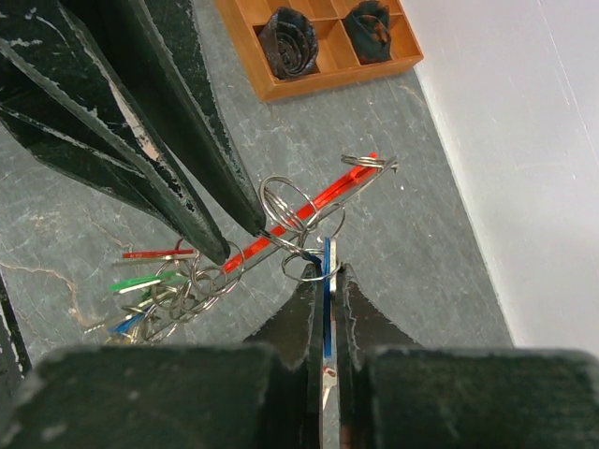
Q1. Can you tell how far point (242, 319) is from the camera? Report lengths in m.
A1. 0.498 meters

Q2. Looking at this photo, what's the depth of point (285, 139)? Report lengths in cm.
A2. 58.9 centimeters

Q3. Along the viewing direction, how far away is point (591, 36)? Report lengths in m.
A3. 0.554 meters

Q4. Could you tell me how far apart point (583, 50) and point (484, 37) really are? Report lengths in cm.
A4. 16.6 centimeters

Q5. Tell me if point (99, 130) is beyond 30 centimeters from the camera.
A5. no

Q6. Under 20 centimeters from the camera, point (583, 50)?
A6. no

